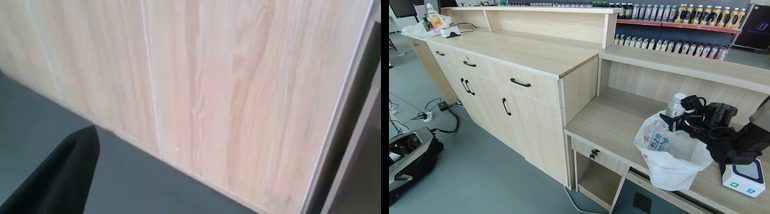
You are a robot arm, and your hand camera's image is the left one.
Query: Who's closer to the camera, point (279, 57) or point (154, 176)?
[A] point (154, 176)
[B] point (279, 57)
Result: B
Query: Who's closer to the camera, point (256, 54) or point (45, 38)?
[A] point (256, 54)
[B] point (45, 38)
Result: A
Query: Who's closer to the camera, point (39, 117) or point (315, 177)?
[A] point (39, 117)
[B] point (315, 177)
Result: B
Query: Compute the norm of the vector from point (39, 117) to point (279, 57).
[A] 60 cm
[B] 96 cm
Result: B
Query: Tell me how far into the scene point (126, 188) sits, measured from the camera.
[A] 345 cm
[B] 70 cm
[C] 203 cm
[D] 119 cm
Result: D
